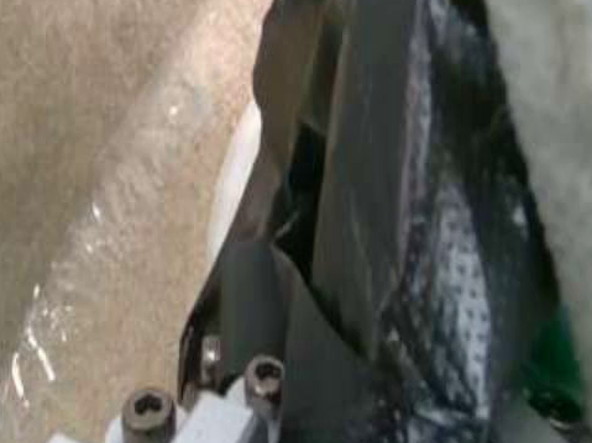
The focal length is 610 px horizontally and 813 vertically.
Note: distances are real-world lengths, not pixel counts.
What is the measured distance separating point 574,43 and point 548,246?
22 millimetres

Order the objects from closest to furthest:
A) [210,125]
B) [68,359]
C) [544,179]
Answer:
[544,179]
[68,359]
[210,125]

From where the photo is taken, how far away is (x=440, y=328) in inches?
3.02

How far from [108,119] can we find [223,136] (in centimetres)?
9.0

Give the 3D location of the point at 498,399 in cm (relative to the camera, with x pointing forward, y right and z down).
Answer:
(8.1, 2.6, 1.8)

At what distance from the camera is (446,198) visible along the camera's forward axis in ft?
0.251

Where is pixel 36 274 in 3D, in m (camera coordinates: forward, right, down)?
(0.395, -0.175, 0.027)

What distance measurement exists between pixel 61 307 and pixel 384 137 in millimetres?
362

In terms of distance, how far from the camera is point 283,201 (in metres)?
0.122

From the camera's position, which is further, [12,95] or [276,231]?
[12,95]

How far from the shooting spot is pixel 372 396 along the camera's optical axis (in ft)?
0.251

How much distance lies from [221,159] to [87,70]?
113mm

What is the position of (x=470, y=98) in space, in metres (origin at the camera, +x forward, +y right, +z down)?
(0.078, 0.022, -0.012)

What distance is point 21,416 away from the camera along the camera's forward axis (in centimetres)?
36.9

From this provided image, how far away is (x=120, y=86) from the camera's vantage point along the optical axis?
0.454 meters

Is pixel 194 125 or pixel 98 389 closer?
pixel 98 389

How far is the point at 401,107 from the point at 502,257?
0.75 inches

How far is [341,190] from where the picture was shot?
88 millimetres

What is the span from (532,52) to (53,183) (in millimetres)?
394

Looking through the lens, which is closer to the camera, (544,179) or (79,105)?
(544,179)

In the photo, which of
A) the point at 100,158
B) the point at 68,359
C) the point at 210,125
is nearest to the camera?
the point at 68,359

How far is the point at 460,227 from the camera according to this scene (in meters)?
0.077

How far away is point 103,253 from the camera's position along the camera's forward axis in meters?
0.415
